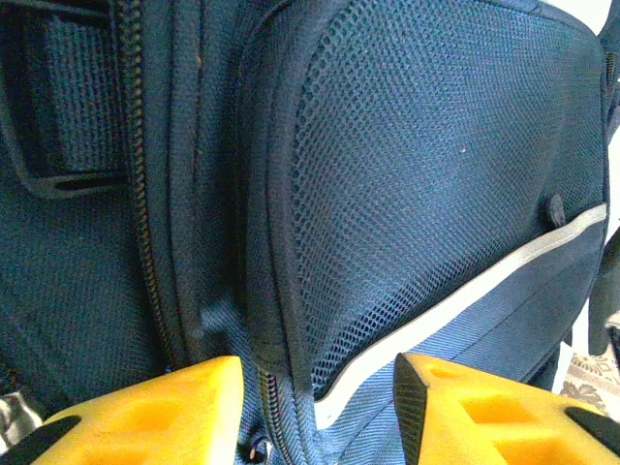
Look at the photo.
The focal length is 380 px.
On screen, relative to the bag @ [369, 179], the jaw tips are lower.
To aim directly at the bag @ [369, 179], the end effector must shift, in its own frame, up.
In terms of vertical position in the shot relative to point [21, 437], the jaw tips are further up.
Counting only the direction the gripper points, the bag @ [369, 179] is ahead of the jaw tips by 23mm.
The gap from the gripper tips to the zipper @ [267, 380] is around 13mm.
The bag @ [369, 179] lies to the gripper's right.
